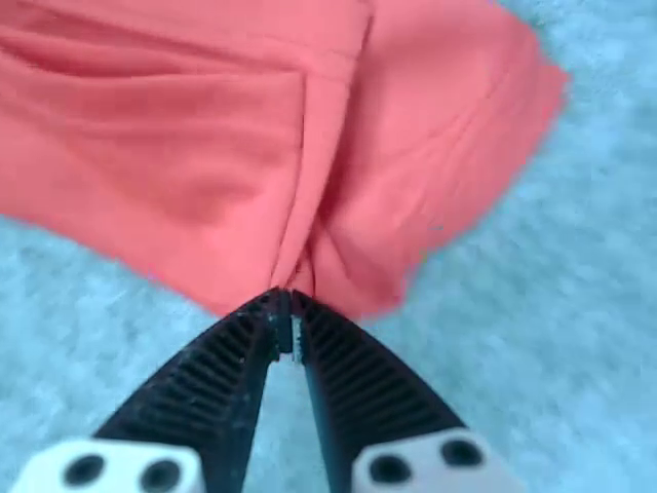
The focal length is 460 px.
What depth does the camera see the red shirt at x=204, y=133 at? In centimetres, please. Approx. 15.0cm
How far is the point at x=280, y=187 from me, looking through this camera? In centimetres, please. Approx. 15.6cm
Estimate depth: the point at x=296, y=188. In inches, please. Approx. 6.1in
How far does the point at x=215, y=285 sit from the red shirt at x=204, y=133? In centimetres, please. Approx. 5.3cm
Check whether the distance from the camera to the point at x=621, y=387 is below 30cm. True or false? True
